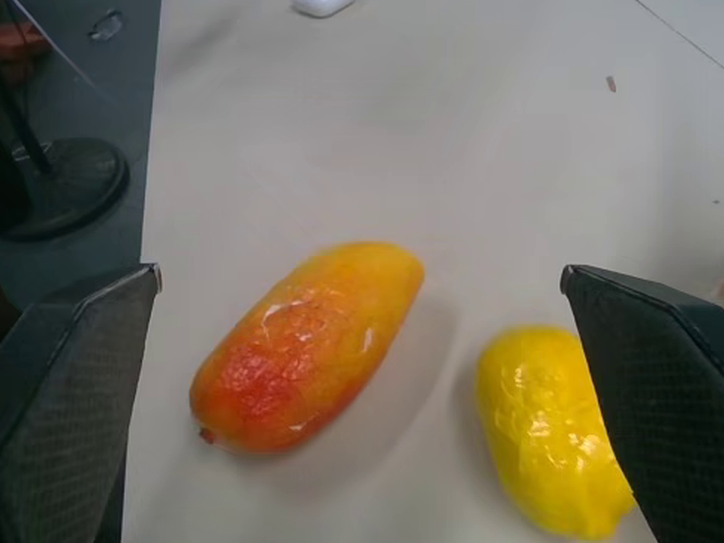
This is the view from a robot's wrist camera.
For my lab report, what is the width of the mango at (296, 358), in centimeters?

Something like 5.1 cm.

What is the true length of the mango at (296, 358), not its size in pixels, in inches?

I make the mango at (296, 358) about 4.2 in.

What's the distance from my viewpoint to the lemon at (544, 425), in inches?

7.2 in.

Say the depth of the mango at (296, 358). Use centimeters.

It's about 20.4 cm away.

